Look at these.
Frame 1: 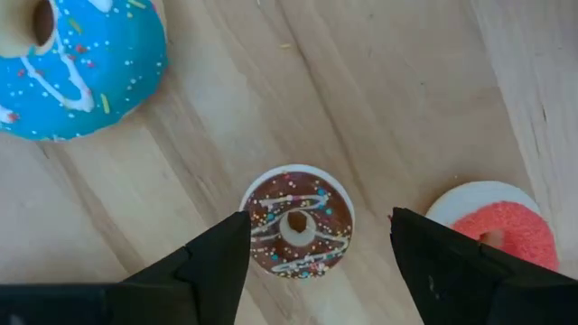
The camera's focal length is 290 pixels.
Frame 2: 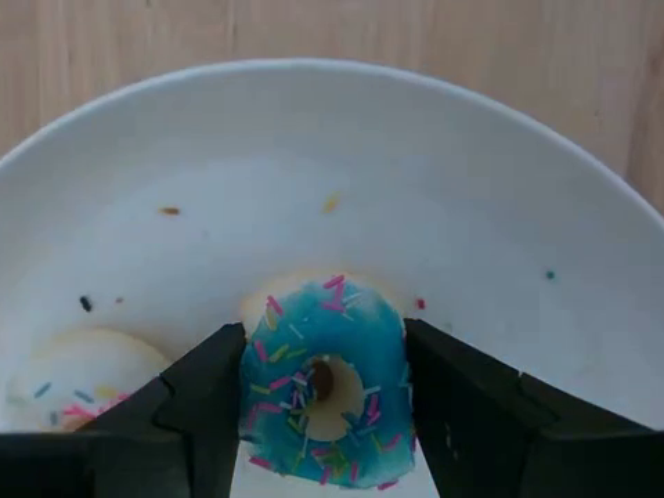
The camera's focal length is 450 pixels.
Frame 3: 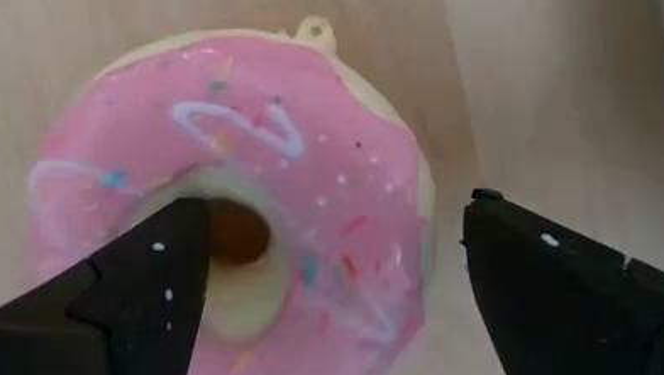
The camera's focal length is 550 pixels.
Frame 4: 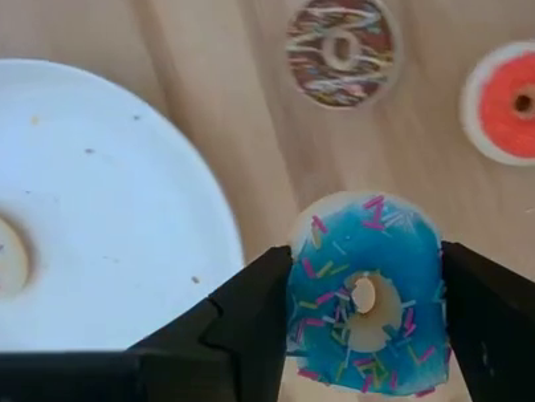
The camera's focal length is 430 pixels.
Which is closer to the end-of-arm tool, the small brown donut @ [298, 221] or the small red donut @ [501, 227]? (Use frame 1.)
small brown donut

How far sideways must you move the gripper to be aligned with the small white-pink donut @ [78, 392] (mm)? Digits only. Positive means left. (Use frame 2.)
53

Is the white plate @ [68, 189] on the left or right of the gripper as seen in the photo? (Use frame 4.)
left

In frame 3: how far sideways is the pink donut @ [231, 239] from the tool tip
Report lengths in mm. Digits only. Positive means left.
21

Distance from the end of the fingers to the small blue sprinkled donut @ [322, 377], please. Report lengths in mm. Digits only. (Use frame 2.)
18

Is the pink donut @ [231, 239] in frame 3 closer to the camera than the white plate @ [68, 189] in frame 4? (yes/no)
Yes.

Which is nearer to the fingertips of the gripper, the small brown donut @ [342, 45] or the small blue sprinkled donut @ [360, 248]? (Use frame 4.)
small blue sprinkled donut

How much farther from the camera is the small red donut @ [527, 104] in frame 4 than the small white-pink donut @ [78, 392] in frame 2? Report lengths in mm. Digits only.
80

